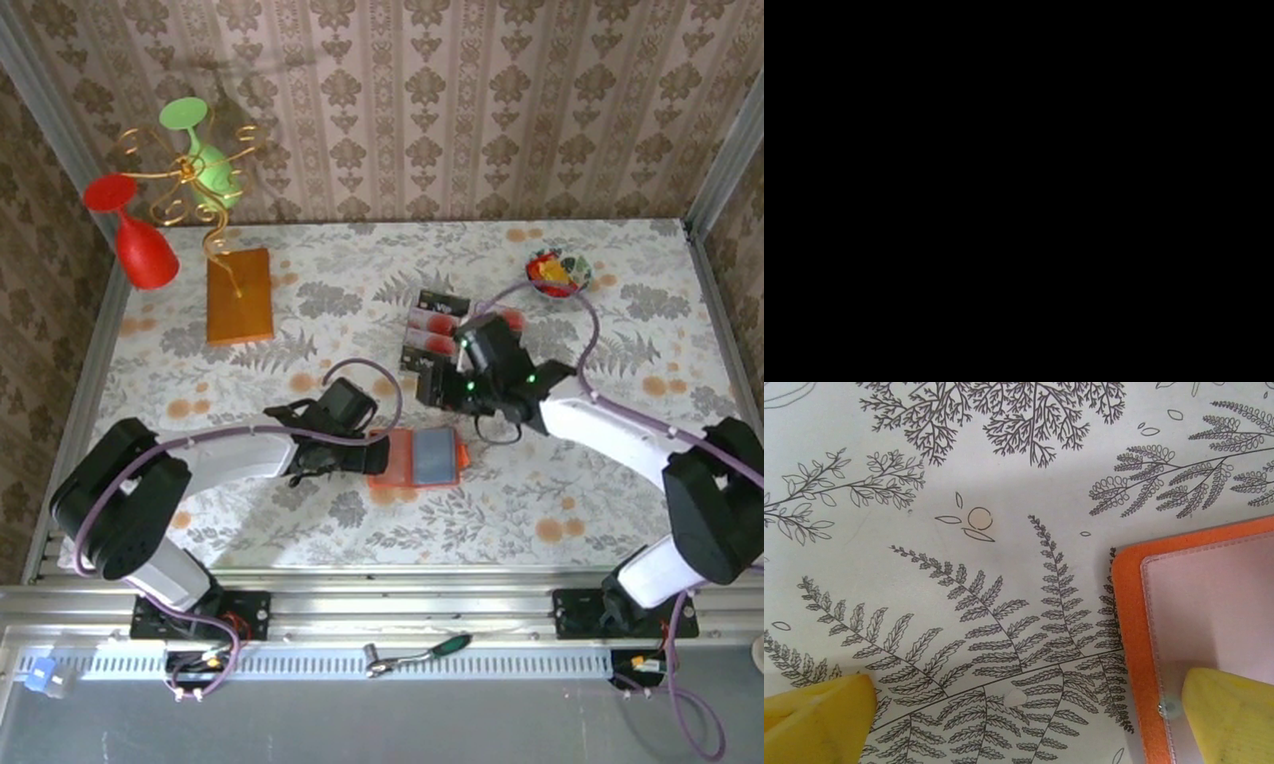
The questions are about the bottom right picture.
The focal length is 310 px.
Q: By how much should the gripper move forward to bring its tips level with the card holder at x=1194, y=621 in millimetres? Leave out the unit.
A: 15
Q: Camera view: the card holder at x=1194, y=621 left or right of the gripper?
A: right
Q: How far vertically does the card holder at x=1194, y=621 sit from the gripper's forward line, in the gripper's own frame in millimetres? Leave out the unit. Positive means down.
A: -13
